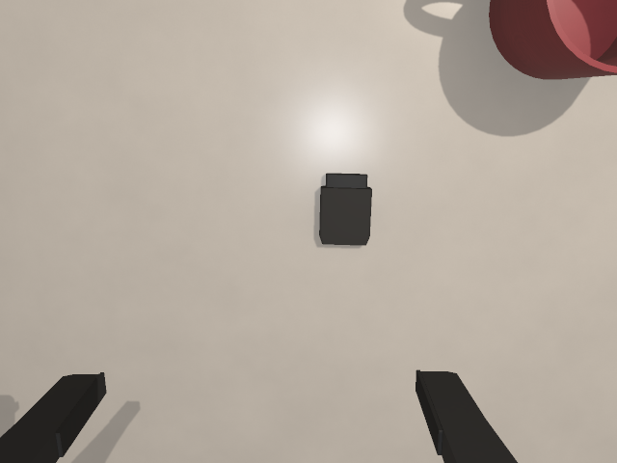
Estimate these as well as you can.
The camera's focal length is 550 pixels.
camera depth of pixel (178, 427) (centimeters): 43.2
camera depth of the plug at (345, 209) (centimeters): 37.4
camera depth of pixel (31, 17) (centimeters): 36.2
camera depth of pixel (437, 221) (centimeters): 38.6
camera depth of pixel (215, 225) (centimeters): 39.2
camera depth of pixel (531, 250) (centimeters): 38.8
